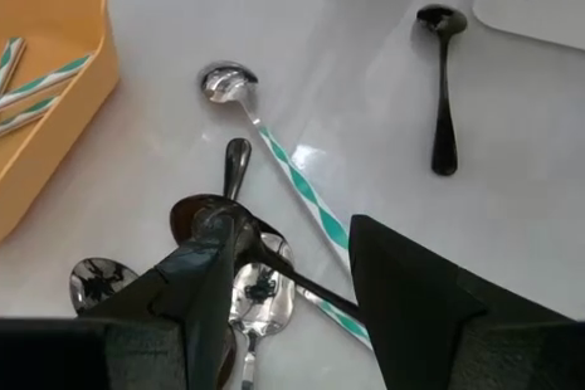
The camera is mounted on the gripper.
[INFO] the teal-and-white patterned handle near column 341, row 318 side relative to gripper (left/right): right
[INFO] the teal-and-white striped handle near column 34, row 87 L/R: left
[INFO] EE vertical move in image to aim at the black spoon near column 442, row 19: up
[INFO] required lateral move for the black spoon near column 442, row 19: right
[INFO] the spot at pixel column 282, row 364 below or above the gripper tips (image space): below
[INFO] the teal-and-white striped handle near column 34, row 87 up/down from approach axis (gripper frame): up: 0.8 cm
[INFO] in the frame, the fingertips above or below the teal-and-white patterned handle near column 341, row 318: above
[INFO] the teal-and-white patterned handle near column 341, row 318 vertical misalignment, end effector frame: down: 10.9 cm
